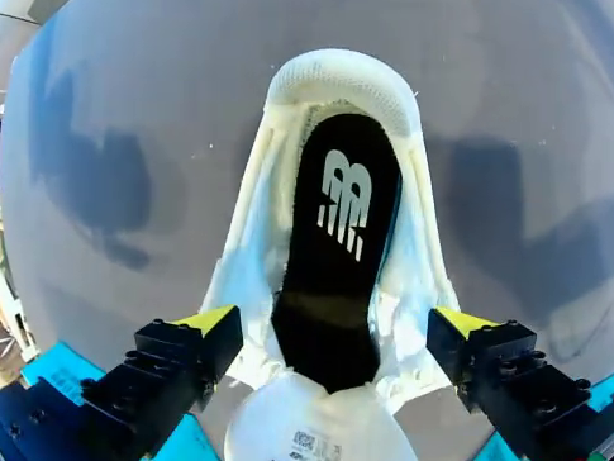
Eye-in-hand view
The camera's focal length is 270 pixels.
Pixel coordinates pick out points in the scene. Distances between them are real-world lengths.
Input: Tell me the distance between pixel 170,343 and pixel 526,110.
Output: 10.2 inches
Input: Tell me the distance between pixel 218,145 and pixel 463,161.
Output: 7.2 inches
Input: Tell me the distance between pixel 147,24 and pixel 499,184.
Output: 14.2 inches
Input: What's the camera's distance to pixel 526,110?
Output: 5.6 inches
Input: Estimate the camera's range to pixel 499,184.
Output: 6.3 inches
